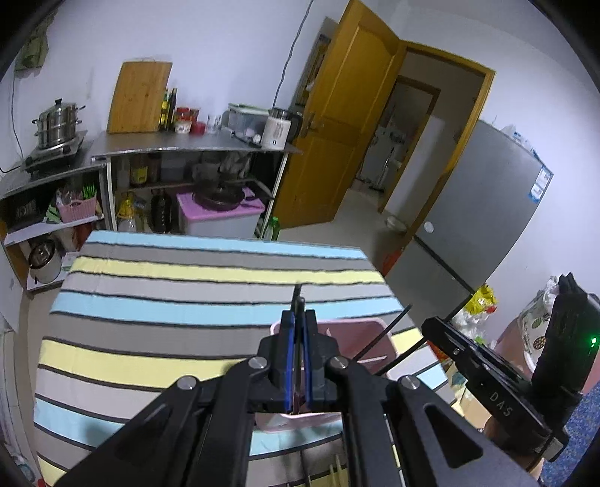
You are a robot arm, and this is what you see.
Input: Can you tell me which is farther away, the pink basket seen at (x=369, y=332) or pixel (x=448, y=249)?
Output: Pixel (x=448, y=249)
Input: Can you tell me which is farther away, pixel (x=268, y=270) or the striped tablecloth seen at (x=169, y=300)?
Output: Pixel (x=268, y=270)
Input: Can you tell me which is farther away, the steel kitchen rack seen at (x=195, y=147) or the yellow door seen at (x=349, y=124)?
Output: The yellow door
